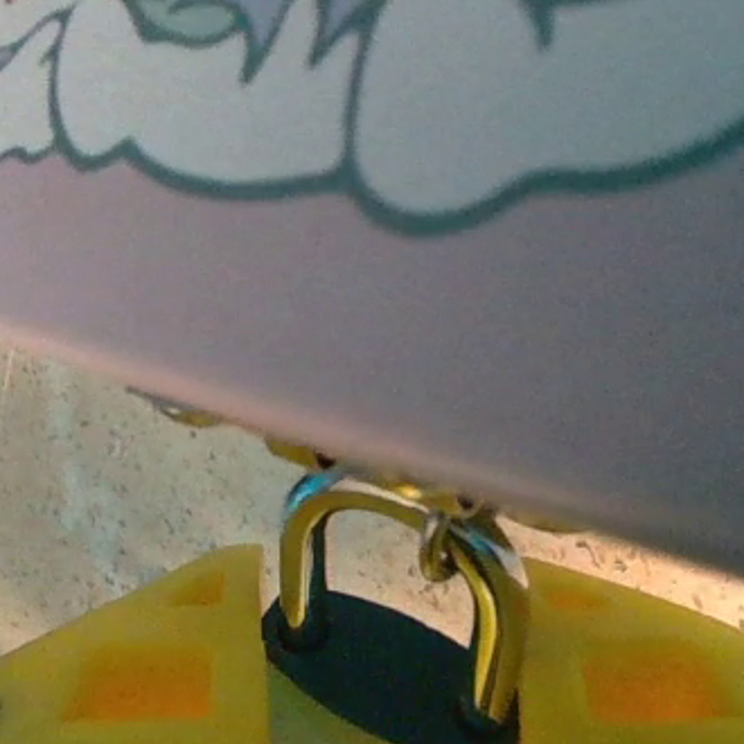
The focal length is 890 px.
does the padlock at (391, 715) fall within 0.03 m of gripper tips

yes

